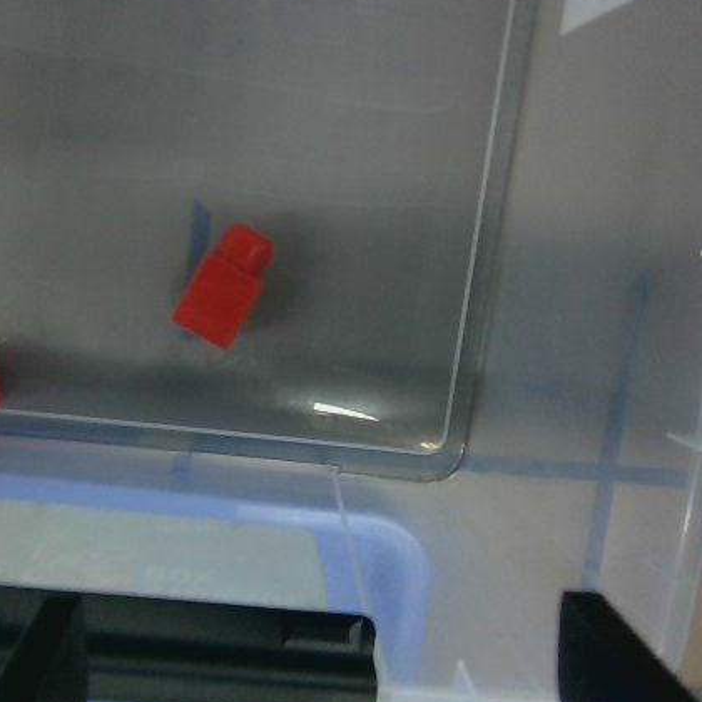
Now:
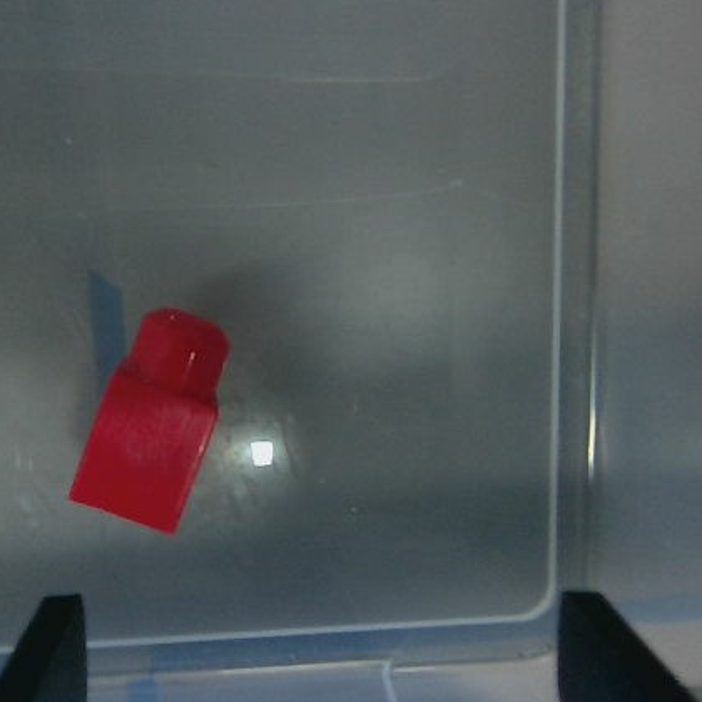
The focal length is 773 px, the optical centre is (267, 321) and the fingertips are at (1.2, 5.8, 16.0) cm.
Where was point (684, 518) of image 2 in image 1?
[533, 409]
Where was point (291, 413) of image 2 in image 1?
[302, 302]
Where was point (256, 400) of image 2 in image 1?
[282, 292]
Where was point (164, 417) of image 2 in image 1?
[233, 281]
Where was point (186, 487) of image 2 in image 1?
[239, 322]
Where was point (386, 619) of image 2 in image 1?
[341, 439]
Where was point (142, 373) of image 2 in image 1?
[223, 256]
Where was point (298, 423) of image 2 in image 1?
[305, 309]
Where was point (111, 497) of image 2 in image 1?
[195, 321]
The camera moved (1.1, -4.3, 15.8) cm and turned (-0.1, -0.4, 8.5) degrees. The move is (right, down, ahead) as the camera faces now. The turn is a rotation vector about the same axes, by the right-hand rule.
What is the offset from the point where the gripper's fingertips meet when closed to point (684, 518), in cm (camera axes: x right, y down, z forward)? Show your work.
In image 1: (533, 409)
Lens distortion: small
Corrected for the turn = (533, 409) rotated by (0.1, 0.4, -8.5) degrees = (549, 367)
Disparity in y = 367 - 518 = -151 px
Pixels from centre = 367 - 321 = 46 px
Depth = (focal length * move down - pixels from centre * move ahead) / disparity = (773 * (-4.3) - 46 * 15.8) / (-151) = (-3323.9 - 726.8) / (-151) = -4050.7 / (-151) = 26.8 cm
Right of the camera = (x - centre x) * depth / focal length = (684 - 267) * 26.8 / 773 = 14.5 cm
Down from the camera = (y - centre y) * depth / focal length = (518 - 321) * 26.8 / 773 = 6.8 cm
From the fingertips = (right, down, depth) - fingertips = (14.5, 6.8, 26.8) - (1.2, 5.8, 16.0) = (13.3, 1.0, 10.8) cm
If I closed now, would that point be between the fingertips? no
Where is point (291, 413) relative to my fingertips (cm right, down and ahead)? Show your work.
In image 1: (302, 302)
Lens distortion: small
Corrected for the turn = (302, 302) rotated by (0.1, 0.4, -8.5) degrees = (304, 295)
Disparity in y = 295 - 413 = -118 px
Pixels from centre = 295 - 321 = -26 px
Depth = (focal length * move down - pixels from centre * move ahead) / disparity = (773 * (-4.3) - (-26) * 15.8) / (-118) = (-3323.9 - (-410.8)) / (-118) = -2913.1 / (-118) = 24.7 cm
Right of the camera = (x - centre x) * depth / focal length = (291 - 267) * 24.7 / 773 = 0.8 cm
Down from the camera = (y - centre y) * depth / focal length = (413 - 321) * 24.7 / 773 = 2.9 cm
From the fingertips = (right, down, depth) - fingertips = (0.8, 2.9, 24.7) - (1.2, 5.8, 16.0) = (-0.4, -2.9, 8.7) cm
If I closed now, would that point be between the fingertips? no
